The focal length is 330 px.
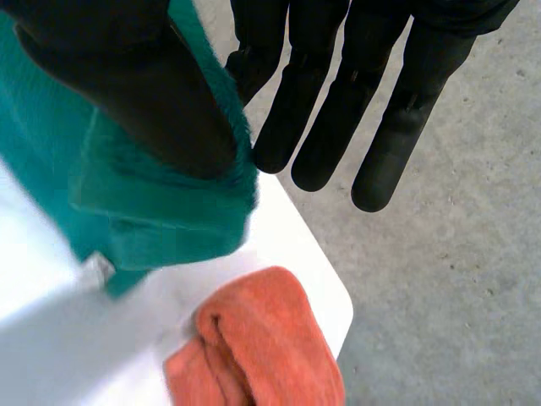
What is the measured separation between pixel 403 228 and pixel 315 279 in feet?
0.63

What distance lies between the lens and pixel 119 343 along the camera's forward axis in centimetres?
30.4

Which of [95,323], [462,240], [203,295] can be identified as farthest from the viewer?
[462,240]

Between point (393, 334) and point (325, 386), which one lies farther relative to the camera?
point (393, 334)

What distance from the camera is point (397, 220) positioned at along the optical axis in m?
0.62

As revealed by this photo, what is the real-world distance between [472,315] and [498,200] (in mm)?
225

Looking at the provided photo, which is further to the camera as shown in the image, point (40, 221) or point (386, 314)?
point (386, 314)

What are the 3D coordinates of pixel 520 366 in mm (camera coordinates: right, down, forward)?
(455, 299, 594)

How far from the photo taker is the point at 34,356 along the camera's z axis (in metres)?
0.25

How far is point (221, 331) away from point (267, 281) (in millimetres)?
122

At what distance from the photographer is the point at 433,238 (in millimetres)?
604

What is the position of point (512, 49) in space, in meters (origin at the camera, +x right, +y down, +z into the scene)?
(0.344, -0.212, 0.463)

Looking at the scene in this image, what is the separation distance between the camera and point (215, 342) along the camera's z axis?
1.083ft

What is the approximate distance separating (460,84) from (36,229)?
1.924ft

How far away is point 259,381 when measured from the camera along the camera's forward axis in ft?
1.01

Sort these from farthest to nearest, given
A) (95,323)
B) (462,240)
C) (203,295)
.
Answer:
(462,240), (203,295), (95,323)

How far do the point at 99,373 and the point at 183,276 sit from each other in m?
0.14

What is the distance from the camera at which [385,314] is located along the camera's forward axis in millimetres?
690

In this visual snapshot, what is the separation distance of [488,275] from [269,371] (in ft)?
1.52

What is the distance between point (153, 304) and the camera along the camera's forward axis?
0.35 metres

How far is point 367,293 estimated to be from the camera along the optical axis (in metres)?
0.70

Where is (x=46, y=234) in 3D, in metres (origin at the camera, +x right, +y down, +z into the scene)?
(-0.201, 0.031, 0.299)
